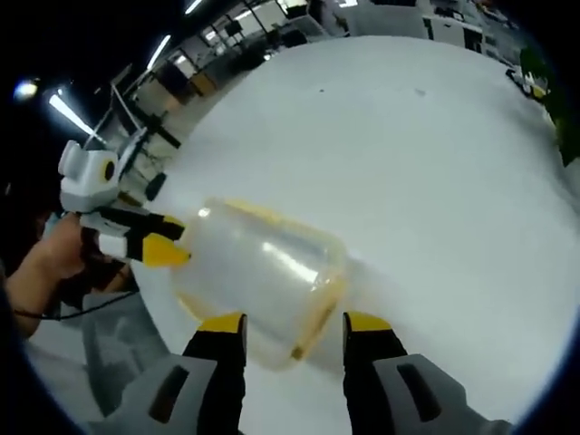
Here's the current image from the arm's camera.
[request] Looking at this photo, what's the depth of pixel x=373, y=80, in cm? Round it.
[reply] About 30 cm.
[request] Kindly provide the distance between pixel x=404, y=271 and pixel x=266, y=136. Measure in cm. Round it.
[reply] About 32 cm.
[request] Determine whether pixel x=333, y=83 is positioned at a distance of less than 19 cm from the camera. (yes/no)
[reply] No.
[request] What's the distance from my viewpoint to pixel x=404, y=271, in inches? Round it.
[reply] About 6 in.
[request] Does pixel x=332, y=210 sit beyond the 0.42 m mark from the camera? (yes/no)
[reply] No.
